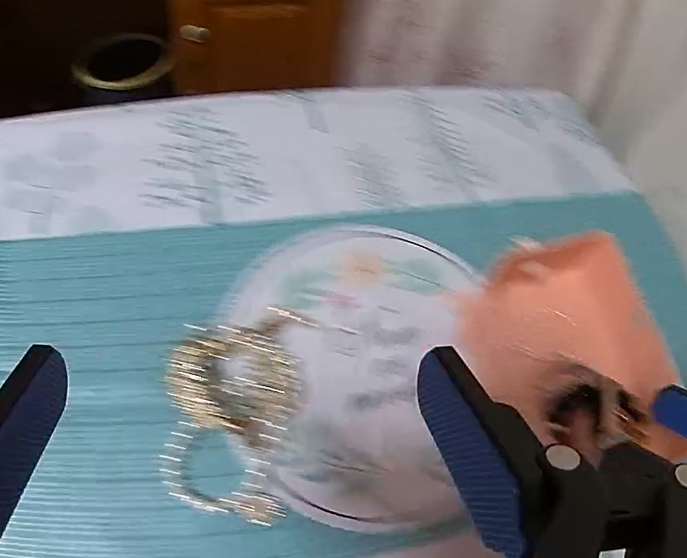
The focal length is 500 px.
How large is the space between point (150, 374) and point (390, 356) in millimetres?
146

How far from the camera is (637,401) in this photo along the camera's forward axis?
314mm

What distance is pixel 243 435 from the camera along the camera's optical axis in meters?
0.268

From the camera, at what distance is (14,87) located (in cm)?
103.0

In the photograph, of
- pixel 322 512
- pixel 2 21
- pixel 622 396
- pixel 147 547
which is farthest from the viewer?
pixel 2 21

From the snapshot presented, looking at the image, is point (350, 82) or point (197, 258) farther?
point (350, 82)

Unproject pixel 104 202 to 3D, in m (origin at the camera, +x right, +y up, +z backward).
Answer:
(-0.172, 0.054, -0.328)

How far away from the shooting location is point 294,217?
354 mm

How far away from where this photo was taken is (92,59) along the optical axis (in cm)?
103.7

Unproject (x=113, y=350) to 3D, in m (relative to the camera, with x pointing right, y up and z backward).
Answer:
(-0.136, -0.046, -0.275)

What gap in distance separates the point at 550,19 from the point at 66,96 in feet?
3.797

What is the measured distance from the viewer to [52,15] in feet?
3.245

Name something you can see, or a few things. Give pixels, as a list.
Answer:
- tangled gold chain necklace (232, 387)

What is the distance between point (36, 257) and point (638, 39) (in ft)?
2.029

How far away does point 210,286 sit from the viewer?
0.312 m

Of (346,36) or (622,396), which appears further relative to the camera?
(346,36)

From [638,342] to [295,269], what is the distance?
0.849 feet

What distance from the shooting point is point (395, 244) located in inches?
14.12
